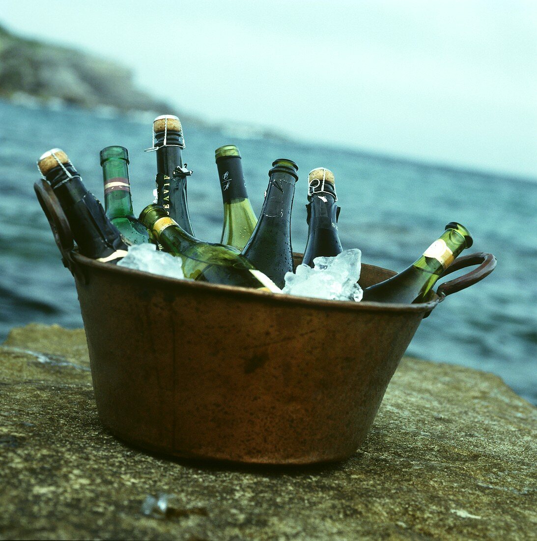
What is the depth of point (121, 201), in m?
1.02
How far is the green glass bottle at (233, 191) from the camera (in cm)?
110.3
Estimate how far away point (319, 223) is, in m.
1.09
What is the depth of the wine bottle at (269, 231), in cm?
103.7
